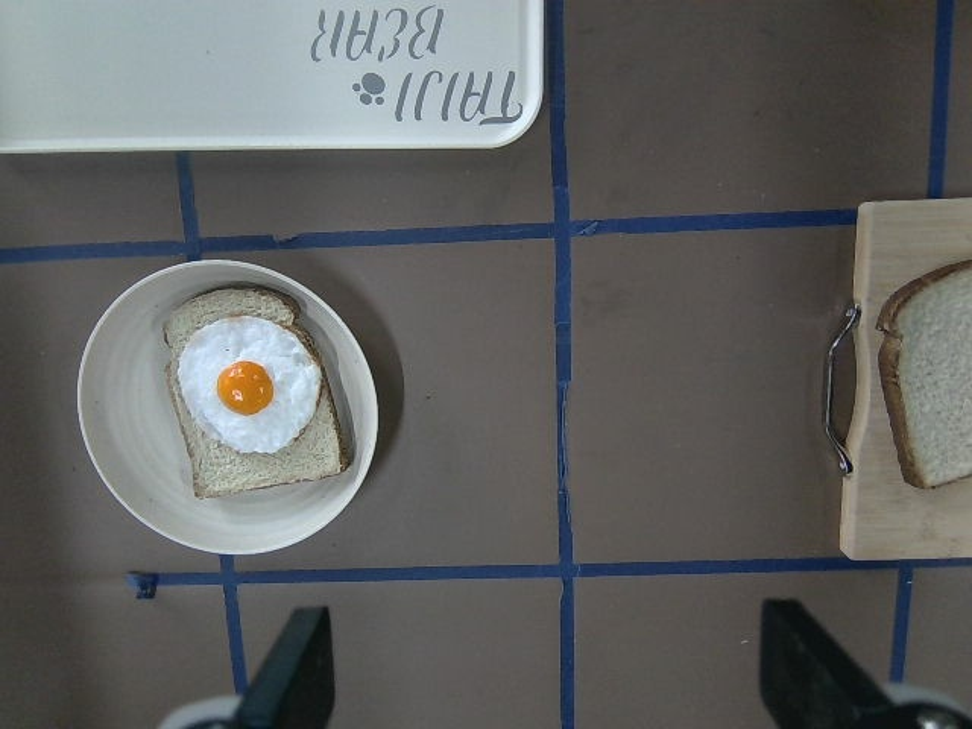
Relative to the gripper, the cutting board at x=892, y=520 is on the right.
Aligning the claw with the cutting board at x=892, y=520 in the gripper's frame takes 25.7 cm to the right and 8.1 cm down.
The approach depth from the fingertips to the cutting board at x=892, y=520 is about 30.5 cm.
